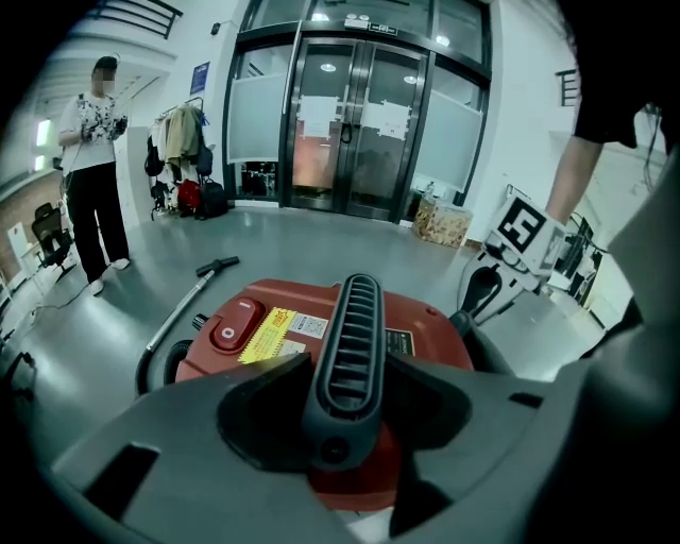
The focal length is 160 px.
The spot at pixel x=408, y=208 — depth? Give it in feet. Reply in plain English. About 7.1 feet from the camera.
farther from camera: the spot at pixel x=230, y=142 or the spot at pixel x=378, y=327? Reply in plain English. The spot at pixel x=230, y=142 is farther.
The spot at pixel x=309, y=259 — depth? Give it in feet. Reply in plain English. Looks like 3.6 feet.
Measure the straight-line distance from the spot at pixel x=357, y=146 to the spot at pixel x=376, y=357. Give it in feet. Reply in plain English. Approximately 7.8 feet.
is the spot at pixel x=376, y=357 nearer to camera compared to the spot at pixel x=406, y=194 yes
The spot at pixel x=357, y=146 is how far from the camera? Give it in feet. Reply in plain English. Close to 5.8 feet.
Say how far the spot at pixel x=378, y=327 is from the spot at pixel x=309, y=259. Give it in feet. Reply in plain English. Roughly 3.4 feet in a straight line.
